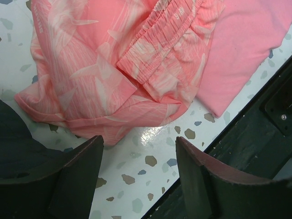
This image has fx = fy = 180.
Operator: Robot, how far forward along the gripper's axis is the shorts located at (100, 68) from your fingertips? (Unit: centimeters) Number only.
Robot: 6.9
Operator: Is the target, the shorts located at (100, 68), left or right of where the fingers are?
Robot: left
